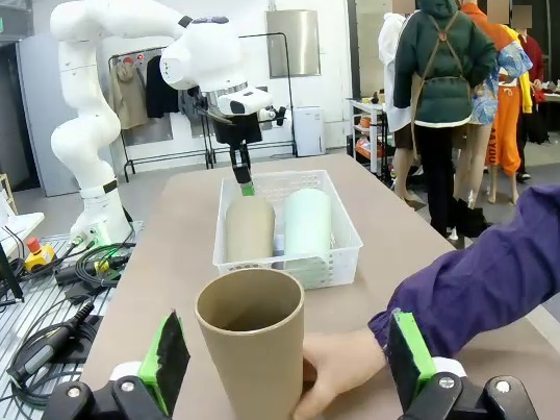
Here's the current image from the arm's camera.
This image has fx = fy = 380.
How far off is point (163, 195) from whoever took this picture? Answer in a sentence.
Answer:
Point (163, 195) appears at a camera distance of 39.8 inches.
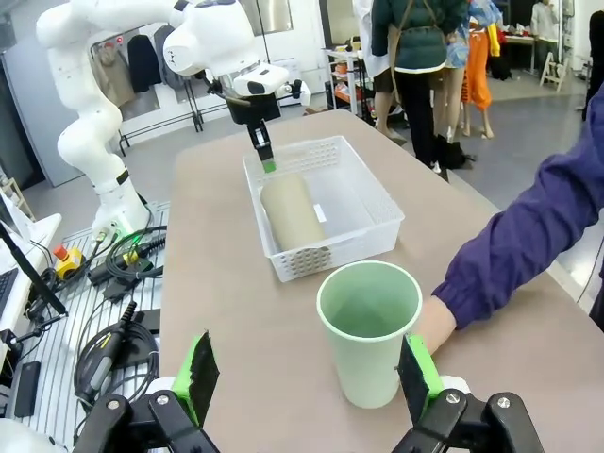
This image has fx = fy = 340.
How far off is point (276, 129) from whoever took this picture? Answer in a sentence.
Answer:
Point (276, 129) appears at a camera distance of 40.8 inches.
